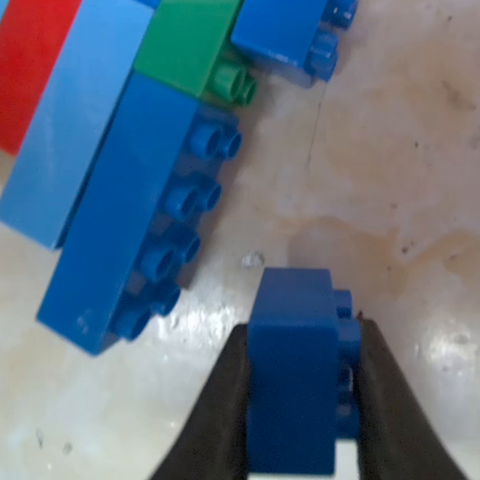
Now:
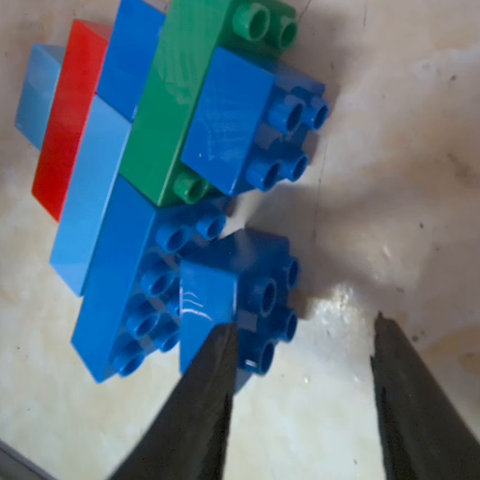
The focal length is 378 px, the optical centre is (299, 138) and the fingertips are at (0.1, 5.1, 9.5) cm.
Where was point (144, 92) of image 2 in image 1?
out of view
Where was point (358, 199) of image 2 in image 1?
[358, 122]
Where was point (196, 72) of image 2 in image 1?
out of view
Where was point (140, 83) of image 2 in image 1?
out of view
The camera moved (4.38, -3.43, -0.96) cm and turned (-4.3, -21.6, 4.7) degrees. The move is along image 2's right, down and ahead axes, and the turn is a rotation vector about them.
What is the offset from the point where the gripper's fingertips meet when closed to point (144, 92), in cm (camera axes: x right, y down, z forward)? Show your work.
Match in image 1: out of view, so can't triangulate
Depth by eye: about 10.9 cm
Right of the camera = (x - centre x) * depth / focal length = (144 - 299) * 10.9 / 378 = -4.5 cm
Down from the camera = (y - centre y) * depth / focal length = (92 - 138) * 10.9 / 378 = -1.3 cm
From the fingertips = (right, down, depth) - fingertips = (-4.5, -1.3, 10.9) - (0.1, 5.1, 9.5) = (-4.6, -6.4, 1.4) cm
Would the fingertips close on that exact spot? no
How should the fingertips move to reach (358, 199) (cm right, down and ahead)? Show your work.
Match in image 1: (358, 122)
Lens distortion: small
With the camera's turn undone = (358, 122) rotated by (4.3, 21.6, -4.7) degrees = (519, 77)
Shift in x = 519 - 358 = 161 px
Pixels from centre = 519 - 299 = 220 px
Depth = (focal length * move right - pixels from centre * move ahead) / shift = (378 * 4.38 - 220 * (-0.96)) / 161 = (1655.64 - (-211.2)) / 161 = 1866.84 / 161 = 11.6 cm
Right of the camera: about 1.8 cm
Down from the camera: about 1.7 cm
From the fingertips = (right, down, depth) - fingertips = (1.8, 1.7, 11.6) - (0.1, 5.1, 9.5) = (1.7, -3.4, 2.1) cm
Would the fingertips close on that exact spot? no
